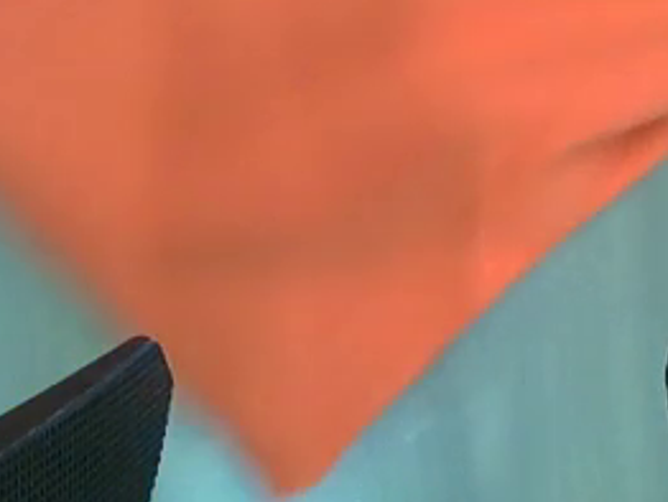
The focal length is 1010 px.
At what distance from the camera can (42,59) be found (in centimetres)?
22.6

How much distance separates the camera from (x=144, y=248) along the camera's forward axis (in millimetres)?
235

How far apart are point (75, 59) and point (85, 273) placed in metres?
0.05

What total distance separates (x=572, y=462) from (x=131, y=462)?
0.16 m

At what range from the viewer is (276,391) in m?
0.24

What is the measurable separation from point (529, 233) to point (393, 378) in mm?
50

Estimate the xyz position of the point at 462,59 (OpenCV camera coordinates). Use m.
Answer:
(0.032, -0.047, 0.243)

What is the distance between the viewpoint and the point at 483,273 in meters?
0.25

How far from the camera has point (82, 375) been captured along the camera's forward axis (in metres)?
0.13

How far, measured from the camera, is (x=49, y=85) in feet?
0.75

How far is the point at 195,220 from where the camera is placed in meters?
0.24

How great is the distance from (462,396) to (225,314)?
63 millimetres

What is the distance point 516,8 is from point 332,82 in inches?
1.94

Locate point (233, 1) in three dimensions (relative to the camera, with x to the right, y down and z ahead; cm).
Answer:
(-2.2, -5.7, 23.1)

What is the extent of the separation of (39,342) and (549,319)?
0.403ft

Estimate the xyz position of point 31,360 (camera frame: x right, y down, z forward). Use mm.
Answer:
(-67, 24, 234)

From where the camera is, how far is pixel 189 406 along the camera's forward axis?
24.2 centimetres

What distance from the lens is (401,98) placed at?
241 mm
